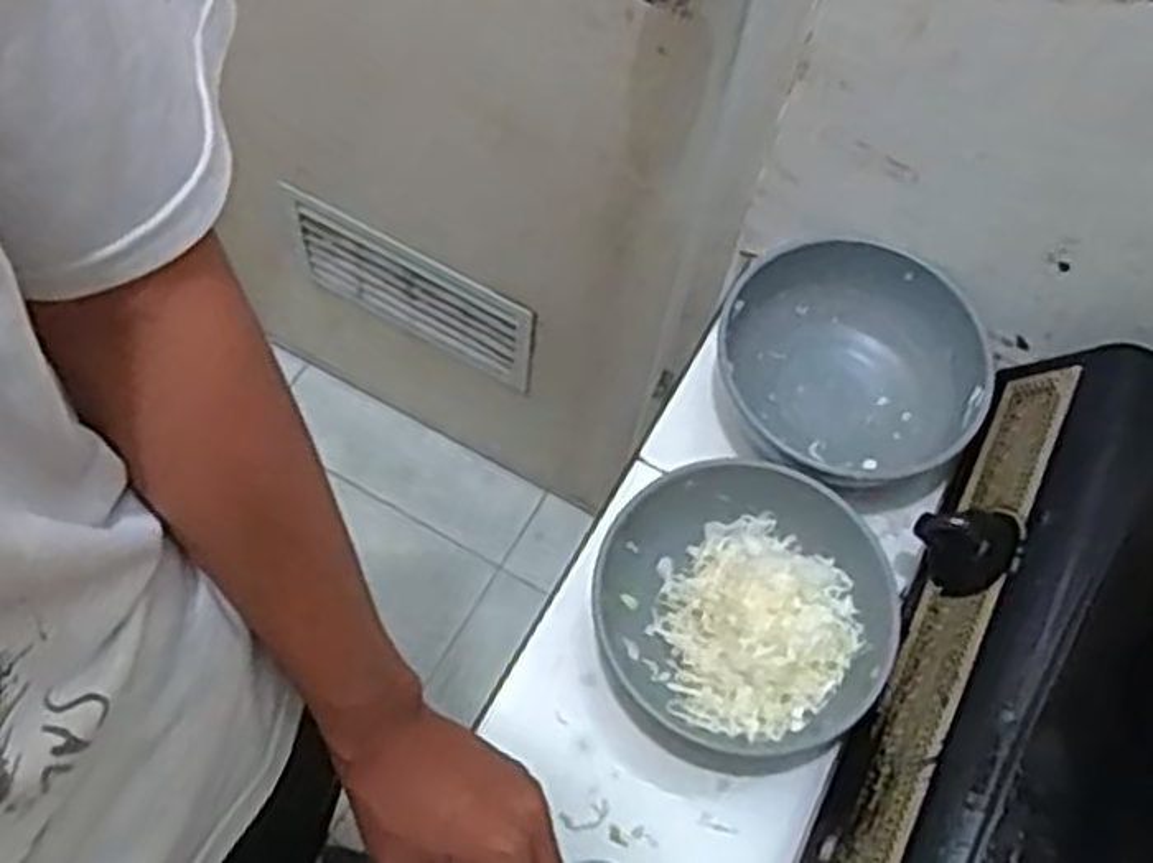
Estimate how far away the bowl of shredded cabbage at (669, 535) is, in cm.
64.2
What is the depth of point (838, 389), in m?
0.667
